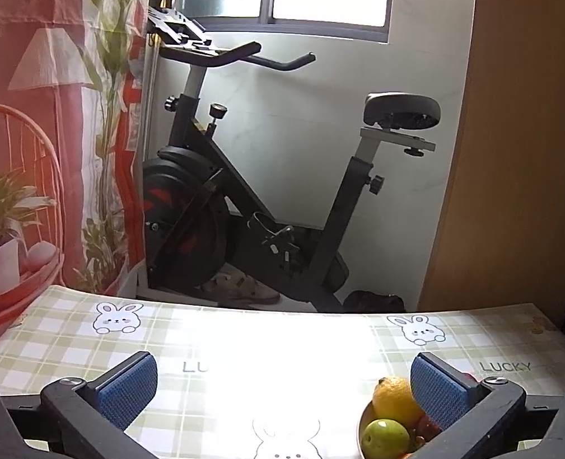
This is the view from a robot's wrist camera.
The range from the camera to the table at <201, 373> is 0.5 metres.
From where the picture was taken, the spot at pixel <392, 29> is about 1.2 metres away.
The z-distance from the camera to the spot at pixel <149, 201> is 1.4 metres.
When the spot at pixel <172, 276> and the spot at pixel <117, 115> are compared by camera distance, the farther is the spot at pixel <172, 276>.
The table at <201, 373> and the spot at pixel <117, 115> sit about 0.8 metres from each other.
